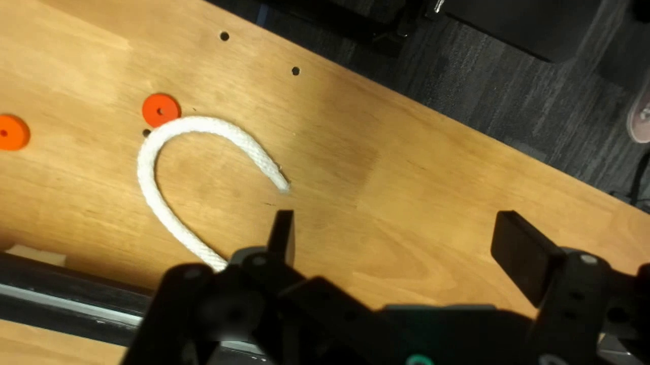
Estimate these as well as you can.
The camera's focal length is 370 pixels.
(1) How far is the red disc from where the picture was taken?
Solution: approximately 39.7 cm
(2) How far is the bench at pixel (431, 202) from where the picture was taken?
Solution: approximately 45.3 cm
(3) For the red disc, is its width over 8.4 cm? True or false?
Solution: false
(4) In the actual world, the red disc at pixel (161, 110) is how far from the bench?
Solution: approximately 32.5 cm
